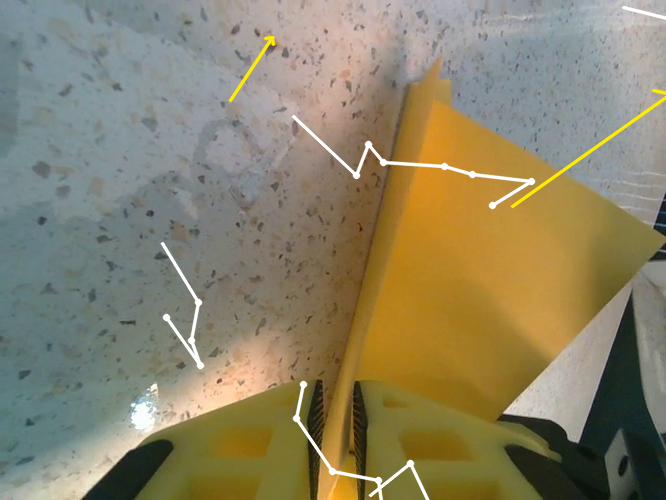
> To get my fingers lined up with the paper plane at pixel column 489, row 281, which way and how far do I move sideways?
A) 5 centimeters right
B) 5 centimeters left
A)
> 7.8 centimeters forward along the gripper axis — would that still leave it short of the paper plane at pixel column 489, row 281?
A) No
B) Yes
A)
